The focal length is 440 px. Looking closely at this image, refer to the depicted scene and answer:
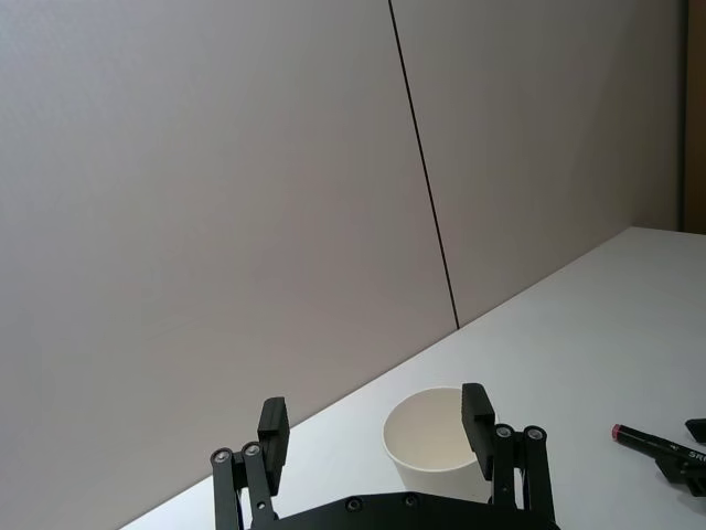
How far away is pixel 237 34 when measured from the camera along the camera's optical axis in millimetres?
419

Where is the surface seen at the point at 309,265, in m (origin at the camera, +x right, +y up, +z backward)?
(-0.052, -0.008, -0.502)

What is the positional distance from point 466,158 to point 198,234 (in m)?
0.36

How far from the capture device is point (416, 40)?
0.51 meters

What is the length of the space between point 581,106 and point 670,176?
0.31 meters

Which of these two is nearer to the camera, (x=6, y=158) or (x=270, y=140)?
(x=6, y=158)

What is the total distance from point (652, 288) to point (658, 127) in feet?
1.18

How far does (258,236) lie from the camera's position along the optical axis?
467mm

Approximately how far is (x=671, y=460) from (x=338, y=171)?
40.7 cm

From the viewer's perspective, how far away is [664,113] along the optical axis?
2.578 ft

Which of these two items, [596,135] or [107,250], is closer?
[107,250]

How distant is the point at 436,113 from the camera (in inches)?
21.57

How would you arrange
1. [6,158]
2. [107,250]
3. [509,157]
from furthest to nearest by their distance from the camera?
[509,157], [107,250], [6,158]

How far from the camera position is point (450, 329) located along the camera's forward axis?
2.049ft

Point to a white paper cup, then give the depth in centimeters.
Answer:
[436,445], 34.8 centimeters

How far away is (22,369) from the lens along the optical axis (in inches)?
15.07

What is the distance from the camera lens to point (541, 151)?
65.1 cm

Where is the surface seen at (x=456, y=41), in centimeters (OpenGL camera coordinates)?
(12.7, 27.2, -54.1)
